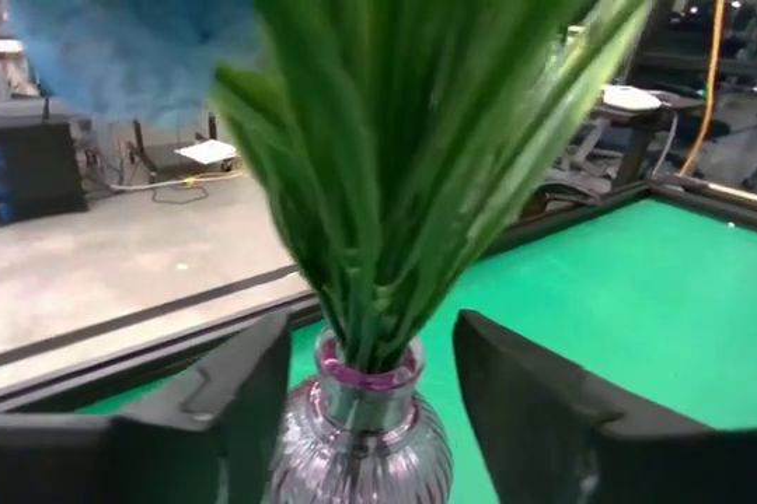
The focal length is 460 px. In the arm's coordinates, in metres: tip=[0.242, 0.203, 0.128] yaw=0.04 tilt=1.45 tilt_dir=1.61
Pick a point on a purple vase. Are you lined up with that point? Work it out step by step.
Purple vase: at (363, 454)
Going straight down, the gripper lands at: (367, 335)
Gap right in the picture ≈ 0.004 m
Gap up in the picture ≈ 0.000 m
Picture right, in the arm's axes = (cos(yaw), sin(yaw)) = (cos(0.04), sin(0.04)) = (0.999, 0.040)
Picture up, in the arm's axes = (-sin(yaw), cos(yaw)) = (-0.040, 0.999)
Move = gap right × picture right + gap up × picture up = 0.004 × (0.999, 0.040) + 0.000 × (-0.040, 0.999) = (0.004, 0.000) m
Target = tip + move = (0.242, 0.203) + (0.004, 0.000) = (0.246, 0.203) m
Distance to move = √(0.004² + 0.000²) = 0.004 m
Lined up (within 0.02 m)? 0.004 < 0.02, so yes
